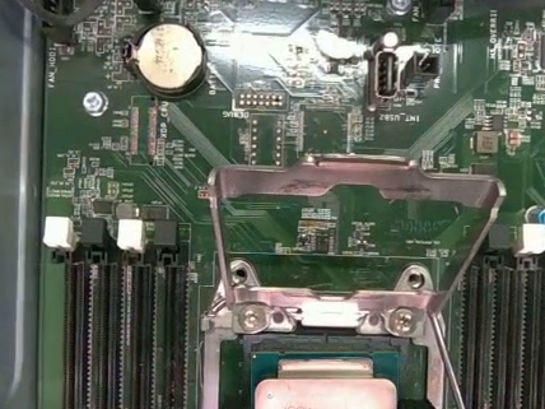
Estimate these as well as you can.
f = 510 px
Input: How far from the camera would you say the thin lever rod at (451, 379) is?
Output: About 6.1 inches
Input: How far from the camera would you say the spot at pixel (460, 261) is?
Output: About 6.2 inches
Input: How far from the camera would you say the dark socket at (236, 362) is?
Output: About 6.2 inches
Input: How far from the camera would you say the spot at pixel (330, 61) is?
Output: About 6.4 inches
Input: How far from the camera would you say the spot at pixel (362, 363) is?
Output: About 5.8 inches
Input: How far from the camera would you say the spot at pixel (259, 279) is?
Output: About 6.3 inches
